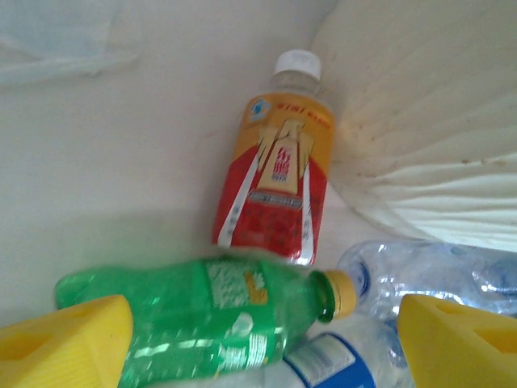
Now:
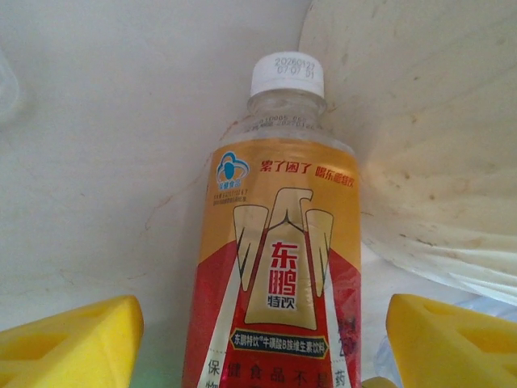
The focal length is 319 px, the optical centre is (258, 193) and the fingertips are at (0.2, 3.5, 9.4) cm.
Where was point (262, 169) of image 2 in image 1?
[277, 107]
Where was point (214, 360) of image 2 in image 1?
[236, 207]
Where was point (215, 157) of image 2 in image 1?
[249, 103]
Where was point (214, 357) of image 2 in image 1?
[237, 205]
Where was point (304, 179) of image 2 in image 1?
[301, 116]
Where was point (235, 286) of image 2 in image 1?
[254, 168]
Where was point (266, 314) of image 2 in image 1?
[270, 183]
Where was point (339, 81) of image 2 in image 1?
[329, 71]
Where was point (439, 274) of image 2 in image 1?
[380, 206]
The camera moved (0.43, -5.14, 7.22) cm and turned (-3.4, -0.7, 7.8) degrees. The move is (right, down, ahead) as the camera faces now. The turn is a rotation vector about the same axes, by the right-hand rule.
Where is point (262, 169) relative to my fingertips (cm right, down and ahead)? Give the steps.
In image 1: (277, 107)
Lens distortion: small
Corrected for the turn = (277, 107) rotated by (3.4, 0.7, -7.8) degrees = (268, 84)
Shift in y = 84 - 169 = -85 px
Pixels from centre = 84 - 193 = -109 px
Depth = (focal length * move down - pixels from centre * move ahead) / shift = (319 * (-5.14) - (-109) * 7.22) / (-85) = (-1639.66 - (-786.98)) / (-85) = -852.68 / (-85) = 10.0 cm
Right of the camera = (x - centre x) * depth / focal length = (262 - 258) * 10.0 / 319 = 0.1 cm
Down from the camera = (y - centre y) * depth / focal length = (169 - 193) * 10.0 / 319 = -0.8 cm
From the fingertips = (right, down, depth) - fingertips = (0.1, -0.8, 10.0) - (0.2, 3.5, 9.4) = (-0.1, -4.3, 0.6) cm
Between the fingers? no
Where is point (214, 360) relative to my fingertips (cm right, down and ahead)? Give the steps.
In image 1: (236, 207)
Lens distortion: small
Corrected for the turn = (236, 207) rotated by (3.4, 0.7, -7.8) degrees = (241, 191)
Shift in y = 191 - 360 = -169 px
Pixels from centre = 191 - 193 = -2 px
Depth = (focal length * move down - pixels from centre * move ahead) / shift = (319 * (-5.14) - (-2) * 7.22) / (-169) = (-1639.66 - (-14.44)) / (-169) = -1625.22 / (-169) = 9.6 cm
Right of the camera = (x - centre x) * depth / focal length = (214 - 258) * 9.6 / 319 = -1.3 cm
Down from the camera = (y - centre y) * depth / focal length = (360 - 193) * 9.6 / 319 = 5.0 cm
From the fingertips = (right, down, depth) - fingertips = (-1.3, 5.0, 9.6) - (0.2, 3.5, 9.4) = (-1.5, 1.5, 0.2) cm
Between the fingers? maybe
